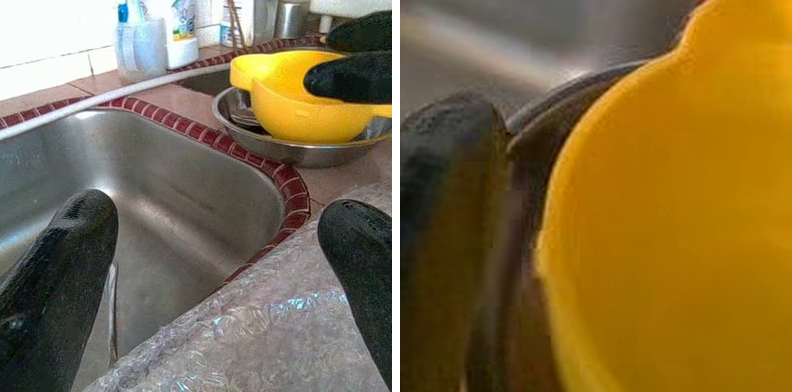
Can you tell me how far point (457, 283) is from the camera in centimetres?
8.2

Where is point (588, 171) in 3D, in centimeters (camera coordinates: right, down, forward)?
(-0.1, -0.5, 13.4)

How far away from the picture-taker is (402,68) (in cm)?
44.1

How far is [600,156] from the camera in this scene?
0.14 metres

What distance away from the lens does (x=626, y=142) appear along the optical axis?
5.76 inches

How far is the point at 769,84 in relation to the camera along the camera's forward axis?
0.567 ft

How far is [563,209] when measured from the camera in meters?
0.12

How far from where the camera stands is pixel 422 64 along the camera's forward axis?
17.45 inches

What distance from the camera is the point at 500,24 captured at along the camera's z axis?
1.428 feet

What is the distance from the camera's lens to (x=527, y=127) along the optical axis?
0.17 metres

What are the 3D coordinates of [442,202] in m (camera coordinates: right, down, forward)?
(-0.015, 0.001, 0.074)
